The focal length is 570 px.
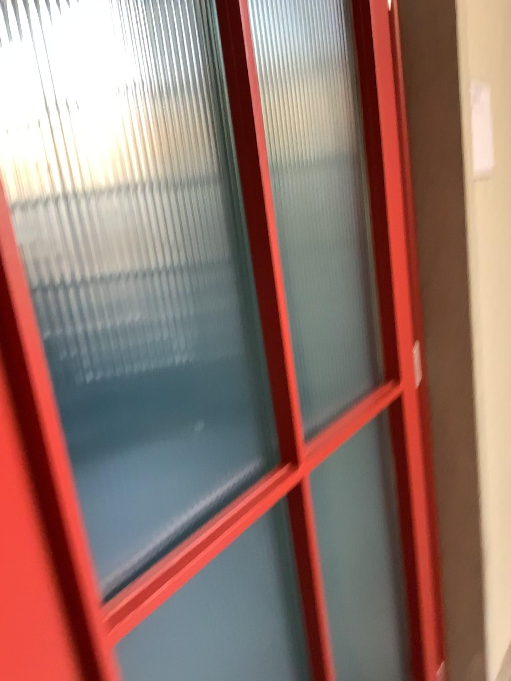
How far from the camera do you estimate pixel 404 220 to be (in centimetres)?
124

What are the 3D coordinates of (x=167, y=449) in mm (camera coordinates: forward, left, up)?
(710, 110, -138)

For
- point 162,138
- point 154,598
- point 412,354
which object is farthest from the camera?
point 412,354

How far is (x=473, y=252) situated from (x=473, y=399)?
410 mm

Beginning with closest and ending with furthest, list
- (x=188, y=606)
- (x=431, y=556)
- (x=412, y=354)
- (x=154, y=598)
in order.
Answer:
(x=154, y=598) → (x=188, y=606) → (x=412, y=354) → (x=431, y=556)

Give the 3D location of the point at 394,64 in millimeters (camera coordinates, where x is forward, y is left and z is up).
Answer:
(1174, -282, 565)

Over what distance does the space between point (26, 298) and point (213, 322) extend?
318 millimetres

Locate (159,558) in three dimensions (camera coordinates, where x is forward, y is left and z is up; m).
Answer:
(0.68, 0.11, -0.26)

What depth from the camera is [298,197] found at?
1.39 meters

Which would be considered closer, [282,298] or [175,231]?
[175,231]

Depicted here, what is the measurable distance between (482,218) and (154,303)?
1124 mm

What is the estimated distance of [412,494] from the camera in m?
1.26

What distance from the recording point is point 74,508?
1.76ft

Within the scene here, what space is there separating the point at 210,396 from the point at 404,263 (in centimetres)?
62

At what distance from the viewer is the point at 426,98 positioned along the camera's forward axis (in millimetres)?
1186

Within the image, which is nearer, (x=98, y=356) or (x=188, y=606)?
(x=98, y=356)

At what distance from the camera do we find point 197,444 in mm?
754

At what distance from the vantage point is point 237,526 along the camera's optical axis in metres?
0.74

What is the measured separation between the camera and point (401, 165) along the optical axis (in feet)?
4.01

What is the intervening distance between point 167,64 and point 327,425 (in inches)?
24.6

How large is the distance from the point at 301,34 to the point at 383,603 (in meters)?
1.29

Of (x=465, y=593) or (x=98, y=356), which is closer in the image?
(x=98, y=356)

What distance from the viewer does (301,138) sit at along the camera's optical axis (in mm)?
1332
